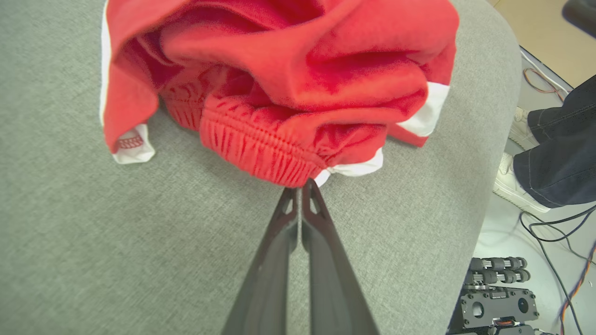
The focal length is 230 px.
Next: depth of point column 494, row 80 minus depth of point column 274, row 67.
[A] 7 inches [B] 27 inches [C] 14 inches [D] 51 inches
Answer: [A]
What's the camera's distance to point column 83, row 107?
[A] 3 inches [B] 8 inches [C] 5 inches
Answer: [C]
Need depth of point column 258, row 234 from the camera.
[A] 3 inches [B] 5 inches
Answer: [B]
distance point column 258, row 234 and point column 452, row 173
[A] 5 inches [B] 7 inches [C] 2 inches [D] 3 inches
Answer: [B]
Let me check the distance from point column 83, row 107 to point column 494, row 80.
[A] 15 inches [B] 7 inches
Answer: [A]
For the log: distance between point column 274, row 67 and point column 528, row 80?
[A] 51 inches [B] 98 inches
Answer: [A]
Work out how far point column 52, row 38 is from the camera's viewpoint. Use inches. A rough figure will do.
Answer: 5 inches
